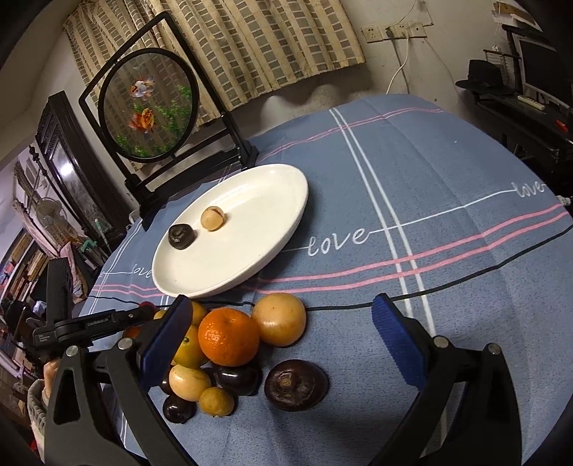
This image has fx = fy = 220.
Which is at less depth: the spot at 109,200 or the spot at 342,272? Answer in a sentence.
It looks like the spot at 342,272 is nearer.
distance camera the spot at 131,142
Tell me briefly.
Around 43.6 cm.
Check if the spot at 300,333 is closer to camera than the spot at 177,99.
Yep
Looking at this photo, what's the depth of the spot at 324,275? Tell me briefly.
About 19.8 cm.
